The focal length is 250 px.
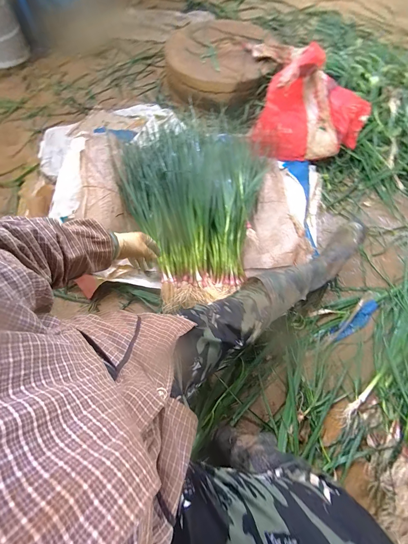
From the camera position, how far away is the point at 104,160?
854 millimetres

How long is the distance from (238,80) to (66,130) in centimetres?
78.4

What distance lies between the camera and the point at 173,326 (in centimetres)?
46.9

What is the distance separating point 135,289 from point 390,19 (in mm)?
2197

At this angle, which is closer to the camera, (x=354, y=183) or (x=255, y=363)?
(x=255, y=363)

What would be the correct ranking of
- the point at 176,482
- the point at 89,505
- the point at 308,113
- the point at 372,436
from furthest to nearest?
the point at 308,113, the point at 372,436, the point at 176,482, the point at 89,505

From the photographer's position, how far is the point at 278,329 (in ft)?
2.621

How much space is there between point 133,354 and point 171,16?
1912 mm

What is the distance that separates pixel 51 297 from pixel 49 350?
11.3cm

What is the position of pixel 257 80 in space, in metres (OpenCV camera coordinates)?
(0.235, -0.837, 1.089)

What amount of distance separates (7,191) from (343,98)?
4.409 ft

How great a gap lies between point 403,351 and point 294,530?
0.716 meters

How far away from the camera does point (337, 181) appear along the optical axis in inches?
40.71

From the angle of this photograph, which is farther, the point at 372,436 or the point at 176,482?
the point at 372,436

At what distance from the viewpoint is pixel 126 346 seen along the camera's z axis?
387 mm

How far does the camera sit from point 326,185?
1.019 meters

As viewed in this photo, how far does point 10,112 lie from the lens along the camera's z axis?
1.126m

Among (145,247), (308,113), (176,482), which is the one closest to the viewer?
(176,482)

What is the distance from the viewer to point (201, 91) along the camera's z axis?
1.134 meters

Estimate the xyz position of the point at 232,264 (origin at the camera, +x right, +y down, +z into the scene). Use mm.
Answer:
(91, -24, 804)

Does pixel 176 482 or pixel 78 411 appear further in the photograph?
pixel 176 482

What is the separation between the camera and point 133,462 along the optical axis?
0.556ft

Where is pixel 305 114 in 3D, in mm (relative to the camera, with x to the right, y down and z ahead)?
(394, -614, 972)
